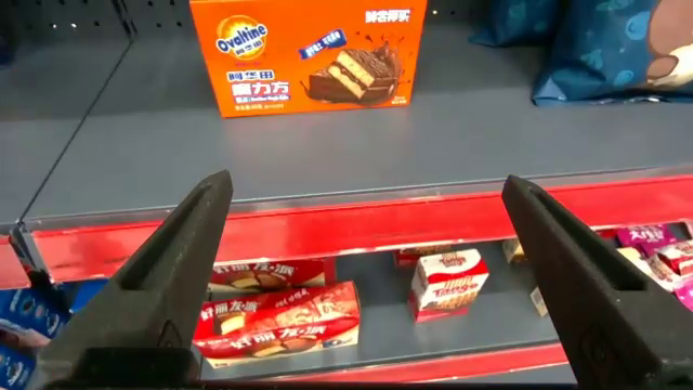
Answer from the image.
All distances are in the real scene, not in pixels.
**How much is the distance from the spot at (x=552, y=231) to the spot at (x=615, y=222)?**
27.8 centimetres.

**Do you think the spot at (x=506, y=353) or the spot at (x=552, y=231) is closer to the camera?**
The spot at (x=552, y=231).

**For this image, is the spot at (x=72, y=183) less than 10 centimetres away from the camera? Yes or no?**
No.

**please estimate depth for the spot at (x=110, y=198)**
25.9 centimetres.

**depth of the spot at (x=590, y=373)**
7.9 centimetres.

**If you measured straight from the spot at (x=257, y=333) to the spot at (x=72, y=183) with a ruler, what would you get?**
32.6 centimetres.

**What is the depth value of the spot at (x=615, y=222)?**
30.5 centimetres.

